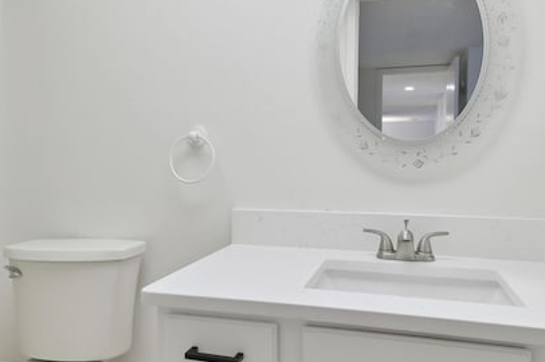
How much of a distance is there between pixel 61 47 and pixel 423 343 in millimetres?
1582

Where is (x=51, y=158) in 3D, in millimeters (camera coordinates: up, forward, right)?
(83, 1740, -825)

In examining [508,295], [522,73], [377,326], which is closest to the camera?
[377,326]

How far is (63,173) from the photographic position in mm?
1729

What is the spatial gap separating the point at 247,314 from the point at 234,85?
86 centimetres

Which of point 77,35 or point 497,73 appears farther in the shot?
point 77,35

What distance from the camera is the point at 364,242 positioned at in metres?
1.41

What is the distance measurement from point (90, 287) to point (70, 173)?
456 mm

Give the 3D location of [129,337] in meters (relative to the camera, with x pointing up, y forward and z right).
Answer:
(-0.54, 1.62, -0.49)

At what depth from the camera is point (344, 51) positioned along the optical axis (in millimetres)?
1427

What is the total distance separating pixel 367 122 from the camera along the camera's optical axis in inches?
55.6

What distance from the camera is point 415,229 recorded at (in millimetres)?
1374

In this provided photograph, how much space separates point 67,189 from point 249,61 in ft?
2.71

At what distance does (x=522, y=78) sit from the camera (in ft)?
4.29

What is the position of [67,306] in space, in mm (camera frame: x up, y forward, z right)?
(-404, 1509, -660)

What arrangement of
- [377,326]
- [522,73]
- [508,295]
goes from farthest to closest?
1. [522,73]
2. [508,295]
3. [377,326]

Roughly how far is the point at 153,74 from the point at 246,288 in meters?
0.95

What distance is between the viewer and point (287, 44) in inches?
59.0

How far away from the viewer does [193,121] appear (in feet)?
5.25

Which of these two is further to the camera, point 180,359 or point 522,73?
point 522,73

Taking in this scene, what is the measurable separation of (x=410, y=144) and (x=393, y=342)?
2.28 ft

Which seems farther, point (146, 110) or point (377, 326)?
point (146, 110)

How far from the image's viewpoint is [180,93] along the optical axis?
161 centimetres
